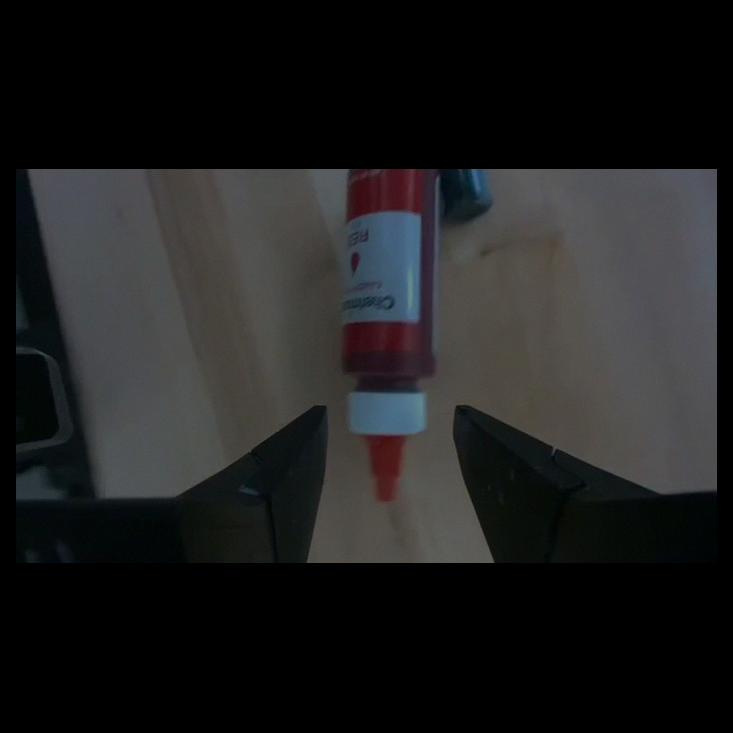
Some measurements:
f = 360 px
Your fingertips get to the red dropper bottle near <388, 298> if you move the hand 0.1 inches left, 1.4 inches up and 0.8 inches forward.
